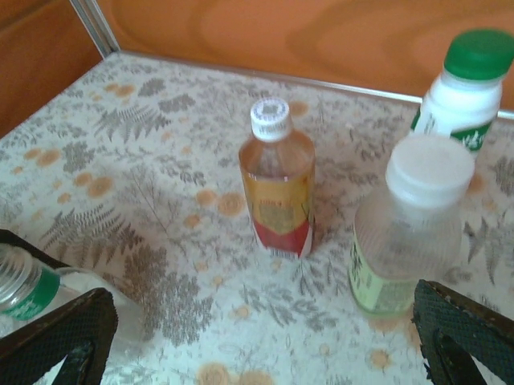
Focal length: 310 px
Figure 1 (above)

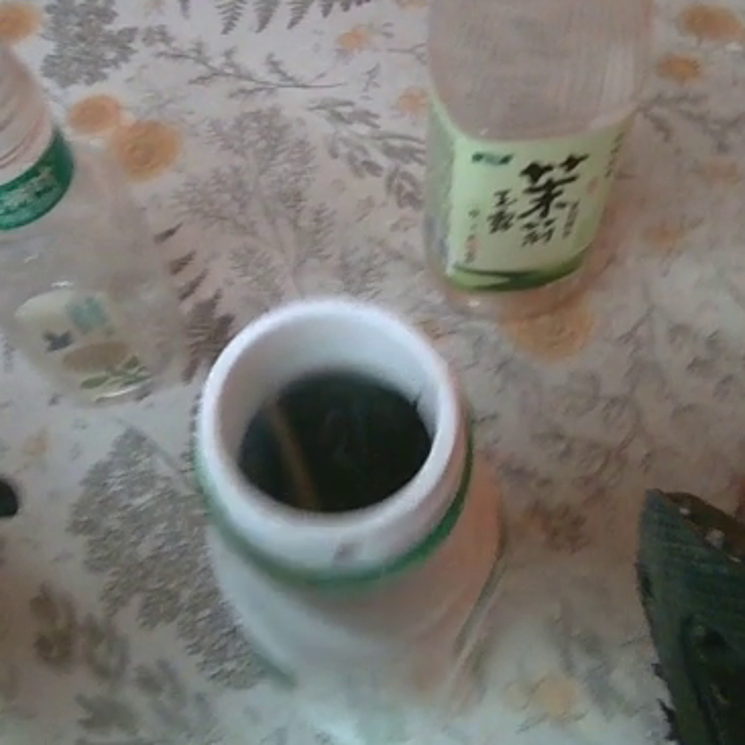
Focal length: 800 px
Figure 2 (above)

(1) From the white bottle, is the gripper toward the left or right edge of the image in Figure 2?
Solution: Left
